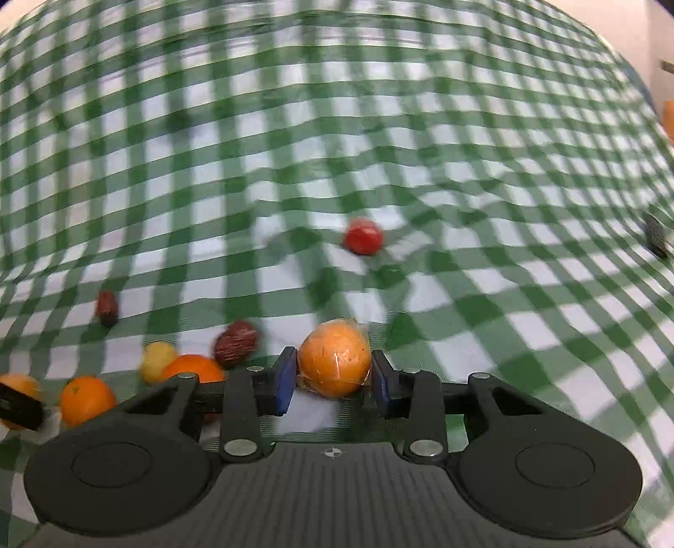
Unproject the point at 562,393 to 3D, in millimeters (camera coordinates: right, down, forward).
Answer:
(130, 63, 136)

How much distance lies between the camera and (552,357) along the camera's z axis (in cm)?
15.8

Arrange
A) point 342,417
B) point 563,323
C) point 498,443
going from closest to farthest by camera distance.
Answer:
point 498,443 < point 342,417 < point 563,323

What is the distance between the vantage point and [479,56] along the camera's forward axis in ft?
1.211

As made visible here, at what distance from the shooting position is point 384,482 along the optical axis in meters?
0.048

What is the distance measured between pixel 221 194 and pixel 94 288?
0.172 meters

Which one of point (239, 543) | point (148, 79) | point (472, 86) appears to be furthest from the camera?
point (472, 86)

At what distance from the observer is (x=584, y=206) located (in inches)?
12.78

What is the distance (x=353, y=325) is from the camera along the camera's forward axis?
14.6 cm

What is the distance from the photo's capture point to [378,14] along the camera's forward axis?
330 millimetres

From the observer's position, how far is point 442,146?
0.354 m

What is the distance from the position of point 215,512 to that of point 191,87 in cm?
43.1

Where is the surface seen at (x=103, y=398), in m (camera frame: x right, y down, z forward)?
(-0.129, 0.065, 0.132)

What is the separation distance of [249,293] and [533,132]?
1.538 ft

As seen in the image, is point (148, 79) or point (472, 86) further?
point (472, 86)

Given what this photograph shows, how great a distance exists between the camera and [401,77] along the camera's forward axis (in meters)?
0.361

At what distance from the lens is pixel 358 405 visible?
0.140m

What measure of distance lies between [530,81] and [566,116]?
0.089 m

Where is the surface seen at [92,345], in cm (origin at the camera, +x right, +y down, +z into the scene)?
(-18.2, 4.7, 18.3)

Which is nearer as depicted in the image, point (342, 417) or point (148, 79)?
point (342, 417)

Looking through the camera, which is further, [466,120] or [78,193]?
[466,120]

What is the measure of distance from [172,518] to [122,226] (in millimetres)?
370

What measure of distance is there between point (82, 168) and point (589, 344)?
1.851 feet
